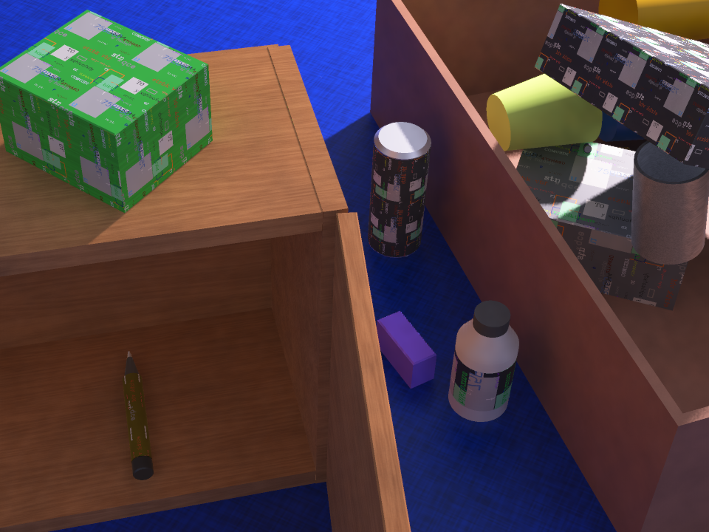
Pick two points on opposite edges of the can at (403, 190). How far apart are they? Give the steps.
Physical span ≈ 5.1 cm
Edges: (371, 187), (425, 192)
Span in the image = √((425 - 371)² + (192 - 187)²) = 54 px
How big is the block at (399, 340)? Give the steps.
Physical span ≈ 6.9 cm
Edges: (381, 318), (429, 379)
Span in the image = √((429 - 381)² + (379 - 318)²) = 78 px
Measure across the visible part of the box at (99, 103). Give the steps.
Physical span ≈ 13.5 cm
Edges: (12, 58), (195, 154)
Span in the image = √((195 - 12)² + (154 - 58)²) = 207 px
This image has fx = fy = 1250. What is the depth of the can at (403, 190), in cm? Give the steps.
Depth = focal length × physical span / span in the image = 1250 × 5.1 / 54 = 118.1 cm
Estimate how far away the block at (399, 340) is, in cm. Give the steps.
Depth = focal length × physical span / span in the image = 1250 × 6.9 / 78 = 110.6 cm
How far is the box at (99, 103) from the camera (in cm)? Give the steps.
Depth = focal length × physical span / span in the image = 1250 × 13.5 / 207 = 81.5 cm
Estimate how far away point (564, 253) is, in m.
1.004
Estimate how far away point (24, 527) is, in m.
0.989
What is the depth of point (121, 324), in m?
1.127
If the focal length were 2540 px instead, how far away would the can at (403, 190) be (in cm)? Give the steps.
Depth = focal length × physical span / span in the image = 2540 × 5.1 / 54 = 239.9 cm
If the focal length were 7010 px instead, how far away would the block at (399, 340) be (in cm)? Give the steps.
Depth = focal length × physical span / span in the image = 7010 × 6.9 / 78 = 620.1 cm
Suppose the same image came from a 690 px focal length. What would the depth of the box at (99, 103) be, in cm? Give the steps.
Depth = focal length × physical span / span in the image = 690 × 13.5 / 207 = 45.0 cm
